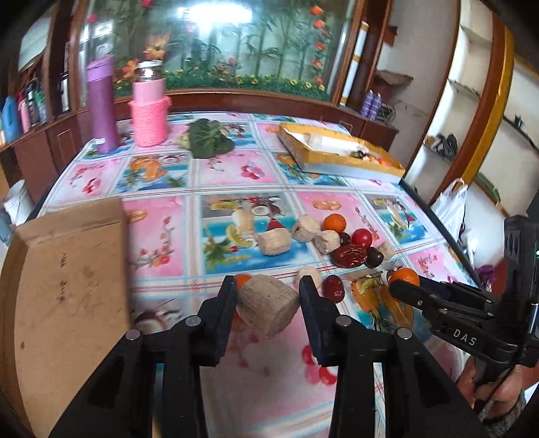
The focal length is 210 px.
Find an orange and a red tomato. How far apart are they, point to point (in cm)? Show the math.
Orange: at (336, 222), depth ≈ 25.4 cm
Red tomato: at (362, 236), depth ≈ 24.6 cm
Gap across the image ≈ 3.8 cm
Depth gap = 25.4 − 24.6 = 0.8 cm
Straight-line distance = √(gap across the image² + depth gap²) = √(3.8² + 0.8²) = 3.9 cm
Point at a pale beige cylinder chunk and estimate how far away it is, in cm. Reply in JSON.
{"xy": [268, 305], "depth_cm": 11.0}
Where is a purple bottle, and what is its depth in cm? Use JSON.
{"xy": [105, 122], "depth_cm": 29.2}
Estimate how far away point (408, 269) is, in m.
0.17
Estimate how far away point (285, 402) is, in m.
0.12
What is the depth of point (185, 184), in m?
0.29
